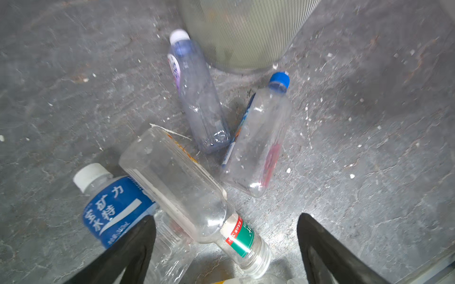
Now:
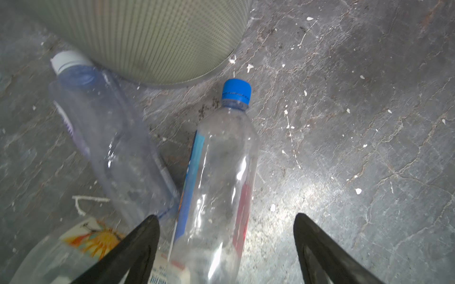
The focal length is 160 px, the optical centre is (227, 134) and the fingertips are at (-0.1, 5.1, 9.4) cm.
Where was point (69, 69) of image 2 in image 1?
[183, 41]
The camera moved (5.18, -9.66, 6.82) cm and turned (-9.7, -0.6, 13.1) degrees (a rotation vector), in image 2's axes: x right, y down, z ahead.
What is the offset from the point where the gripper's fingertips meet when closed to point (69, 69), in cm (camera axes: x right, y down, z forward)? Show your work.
In image 1: (183, 41)
Lens distortion: small
Corrected for the turn = (183, 41) rotated by (9.7, 0.6, -13.1) degrees = (154, 16)
Disparity in x = 154 - 69 = 85 px
Pixels from centre = 154 - 227 = -73 px
Depth = (focal length * move right - pixels from centre * move ahead) / disparity = (160 * 5.18 - (-73) * 6.82) / 85 = (828.8 - (-497.86)) / 85 = 1326.66 / 85 = 15.6 cm
Right of the camera ≈ -15.5 cm
Down from the camera ≈ -5.9 cm
Offset = (right, down, depth) - fingertips = (-15.5, -5.9, 15.6) - (-0.1, 5.1, 9.4) = (-15.4, -11.0, 6.2) cm
Between the fingers? no
